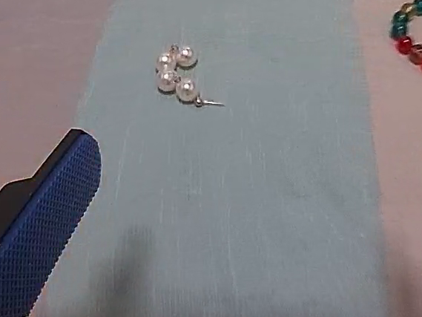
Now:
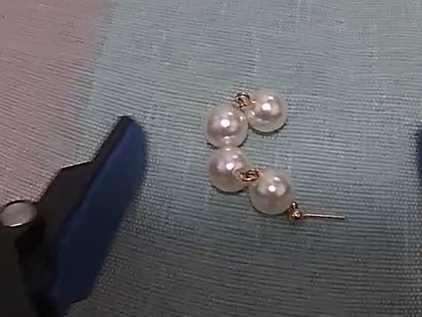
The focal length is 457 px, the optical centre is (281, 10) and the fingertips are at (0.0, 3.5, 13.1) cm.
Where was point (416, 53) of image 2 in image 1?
[272, 28]
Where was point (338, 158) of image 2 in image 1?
[223, 76]
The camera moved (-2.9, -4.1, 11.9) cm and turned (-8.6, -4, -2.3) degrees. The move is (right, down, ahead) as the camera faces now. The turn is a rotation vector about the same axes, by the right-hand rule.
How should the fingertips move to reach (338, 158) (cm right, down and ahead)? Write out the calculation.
Match in image 1: (223, 76)
Lens distortion: small
Without the rotation = (223, 76) rotated by (8.6, 4, 2.3) degrees = (254, 5)
Disparity in y = 5 - 158 = -153 px
Pixels from centre = 5 - 10 = -5 px
Depth = (focal length × move down - pixels from centre × move ahead) / disparity = (457 × (-4.1) - (-5) × 11.9) / (-153) = (-1873.7 - (-59.5)) / (-153) = -1814.2 / (-153) = 11.9 cm
Right of the camera ≈ 1.5 cm
Down from the camera ≈ 4.0 cm
Offset = (right, down, depth) - fingertips = (1.5, 4.0, 11.9) - (0.0, 3.5, 13.1) = (1.5, 0.5, -1.2) cm
Between the fingers? yes
